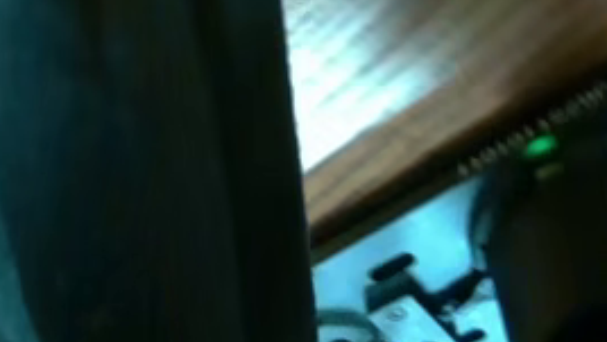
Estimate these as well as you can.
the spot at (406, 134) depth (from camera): 234 mm.
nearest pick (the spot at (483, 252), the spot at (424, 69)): The spot at (483, 252).
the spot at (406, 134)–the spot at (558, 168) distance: 49 mm.
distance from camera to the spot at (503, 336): 132 mm.
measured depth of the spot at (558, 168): 198 mm.
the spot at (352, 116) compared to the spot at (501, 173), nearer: The spot at (501, 173).
